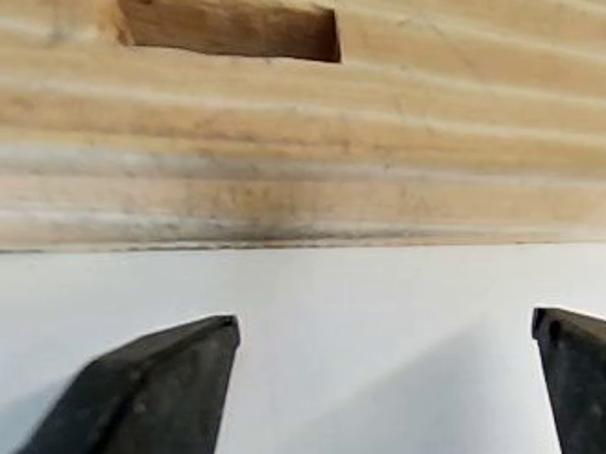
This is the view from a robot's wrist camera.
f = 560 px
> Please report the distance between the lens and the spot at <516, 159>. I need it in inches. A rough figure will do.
Approximately 4 in.
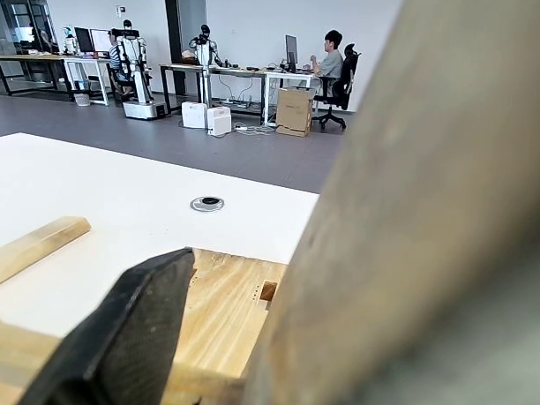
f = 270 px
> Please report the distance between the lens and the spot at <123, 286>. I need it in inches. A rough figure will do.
Approximately 3 in.
